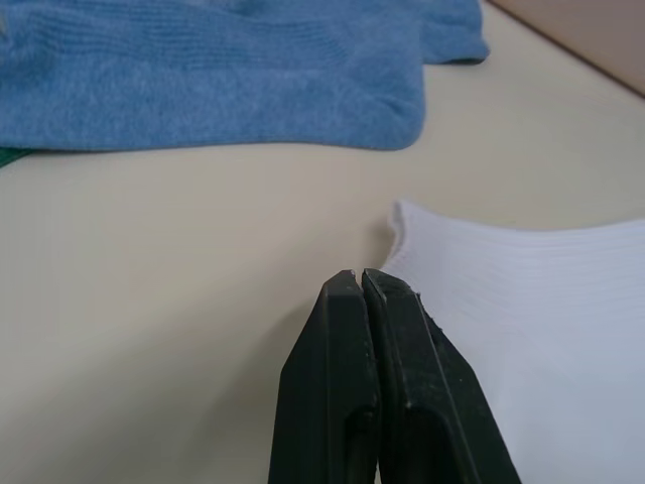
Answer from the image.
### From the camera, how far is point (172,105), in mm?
approx. 155 millimeters

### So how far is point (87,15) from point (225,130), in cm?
approx. 7.1 centimeters

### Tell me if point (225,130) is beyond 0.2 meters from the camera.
no

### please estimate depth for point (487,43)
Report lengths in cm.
approx. 26.4 centimeters

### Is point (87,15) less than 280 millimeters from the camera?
yes

